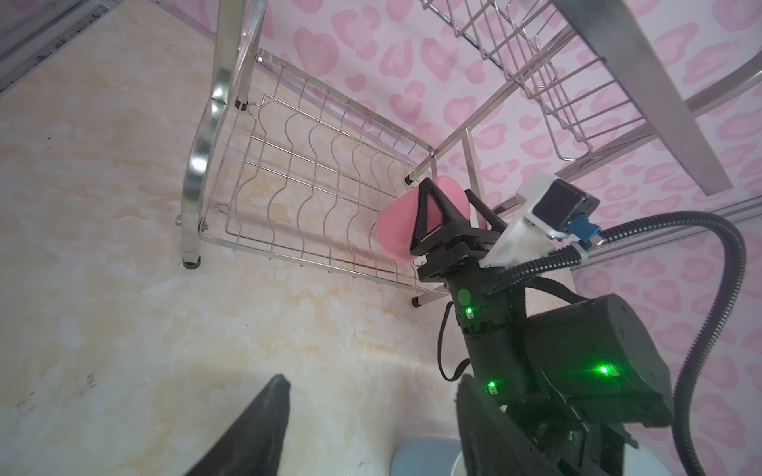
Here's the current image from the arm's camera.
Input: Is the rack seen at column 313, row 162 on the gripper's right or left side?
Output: left
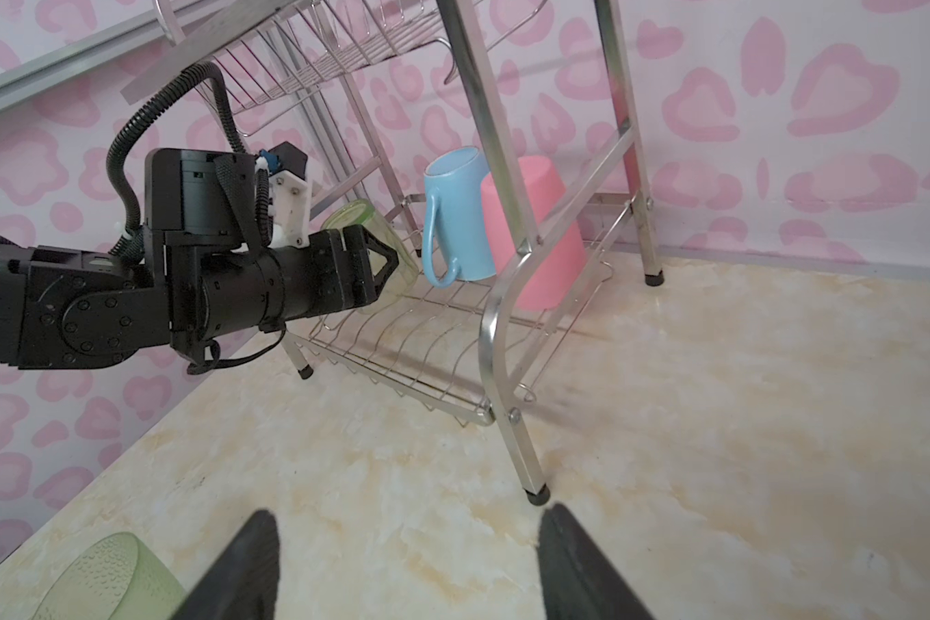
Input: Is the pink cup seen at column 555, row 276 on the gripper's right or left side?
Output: right
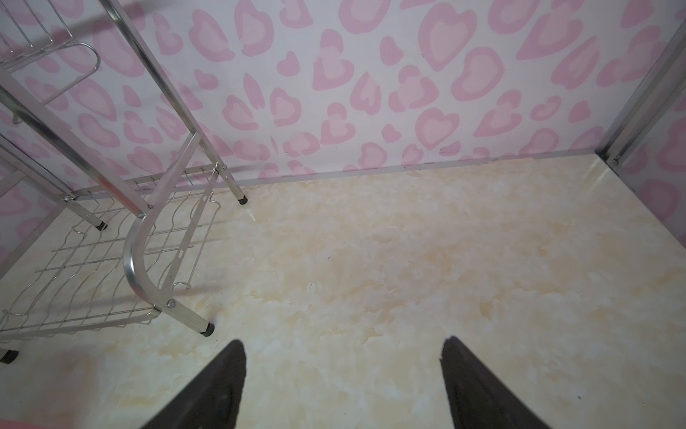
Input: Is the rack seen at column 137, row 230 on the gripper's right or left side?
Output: left
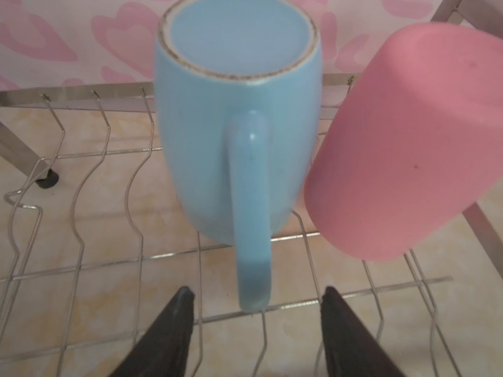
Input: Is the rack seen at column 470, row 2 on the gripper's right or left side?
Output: right
